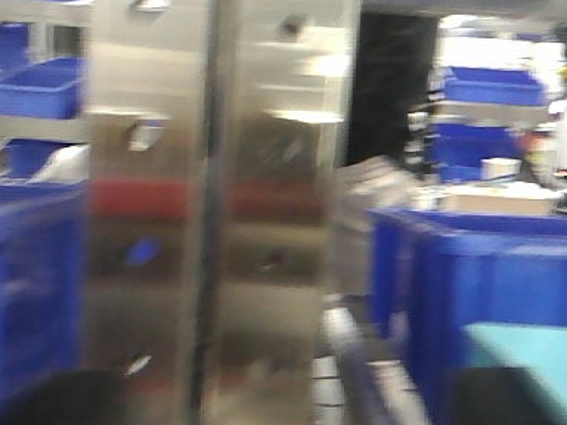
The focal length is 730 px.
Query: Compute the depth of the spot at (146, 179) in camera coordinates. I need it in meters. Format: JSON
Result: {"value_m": 0.304}
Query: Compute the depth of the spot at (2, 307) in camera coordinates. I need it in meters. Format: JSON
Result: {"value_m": 0.367}
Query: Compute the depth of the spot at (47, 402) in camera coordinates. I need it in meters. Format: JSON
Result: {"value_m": 0.103}
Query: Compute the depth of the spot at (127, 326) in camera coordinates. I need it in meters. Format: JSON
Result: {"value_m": 0.323}
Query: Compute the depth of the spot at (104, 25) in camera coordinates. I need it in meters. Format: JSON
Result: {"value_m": 0.284}
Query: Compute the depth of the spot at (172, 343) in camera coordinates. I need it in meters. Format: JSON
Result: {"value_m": 0.322}
